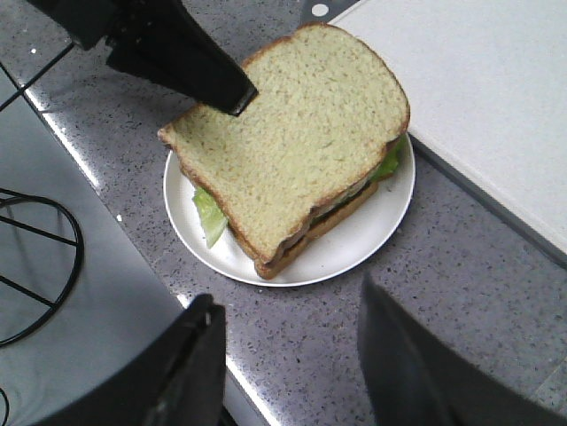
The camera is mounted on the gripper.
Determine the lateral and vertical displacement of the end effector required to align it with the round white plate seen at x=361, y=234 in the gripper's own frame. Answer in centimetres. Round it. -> right 5, down 6
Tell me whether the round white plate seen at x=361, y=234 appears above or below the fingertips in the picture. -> Above
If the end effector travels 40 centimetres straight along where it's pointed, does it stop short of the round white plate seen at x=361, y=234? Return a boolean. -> False
